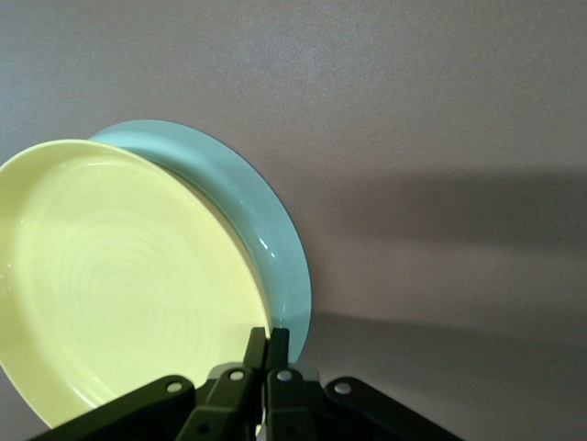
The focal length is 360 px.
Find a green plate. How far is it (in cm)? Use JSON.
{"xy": [266, 230], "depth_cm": 17.2}
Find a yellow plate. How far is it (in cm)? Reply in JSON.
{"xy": [109, 286], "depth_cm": 20.1}
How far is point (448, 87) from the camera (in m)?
0.14
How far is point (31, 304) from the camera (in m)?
0.22
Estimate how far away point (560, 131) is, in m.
0.13
